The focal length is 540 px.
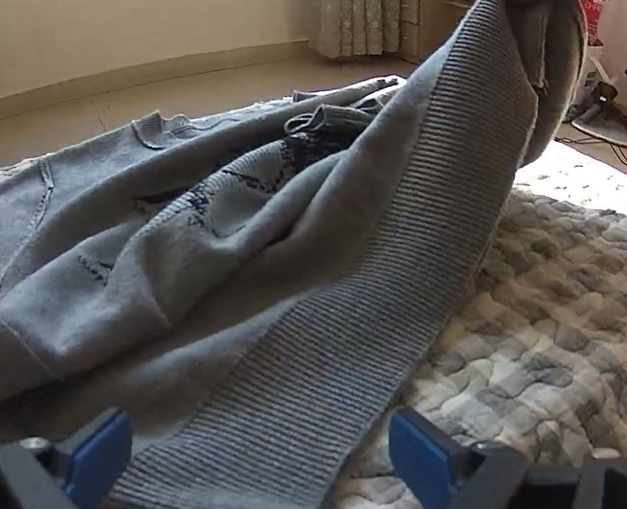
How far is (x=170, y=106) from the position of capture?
6.310 feet

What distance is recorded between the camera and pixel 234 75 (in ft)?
7.332

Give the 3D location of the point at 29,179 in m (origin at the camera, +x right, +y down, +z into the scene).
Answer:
(-0.248, -0.070, 0.424)

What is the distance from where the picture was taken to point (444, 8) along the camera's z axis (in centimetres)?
233.1

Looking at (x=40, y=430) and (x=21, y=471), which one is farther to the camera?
(x=40, y=430)

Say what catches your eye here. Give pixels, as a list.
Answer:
- bed (589,302)

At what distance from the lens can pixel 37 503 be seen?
68 mm

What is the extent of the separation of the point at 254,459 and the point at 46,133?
190.7 centimetres

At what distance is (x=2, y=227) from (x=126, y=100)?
6.049ft

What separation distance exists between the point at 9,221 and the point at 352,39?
2.221m

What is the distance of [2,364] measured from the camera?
0.608ft

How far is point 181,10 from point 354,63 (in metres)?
0.824

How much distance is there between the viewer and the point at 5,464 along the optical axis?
0.254 feet

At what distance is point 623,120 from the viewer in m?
1.694

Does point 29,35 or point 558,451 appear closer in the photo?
point 558,451

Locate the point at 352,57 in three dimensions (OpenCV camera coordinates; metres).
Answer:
(0.201, -0.943, 2.456)

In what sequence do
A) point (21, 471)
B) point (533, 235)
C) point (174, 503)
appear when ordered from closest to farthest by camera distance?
point (21, 471)
point (174, 503)
point (533, 235)

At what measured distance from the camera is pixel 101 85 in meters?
2.142
